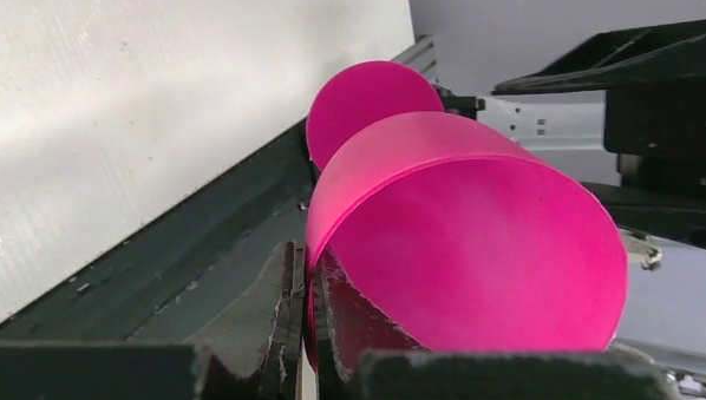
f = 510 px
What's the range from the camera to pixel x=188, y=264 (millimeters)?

That's 397 millimetres.

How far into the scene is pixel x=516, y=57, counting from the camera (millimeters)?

Roughly 792 millimetres from the viewpoint.

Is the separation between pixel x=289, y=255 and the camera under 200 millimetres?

Yes

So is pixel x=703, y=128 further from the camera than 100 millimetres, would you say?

Yes

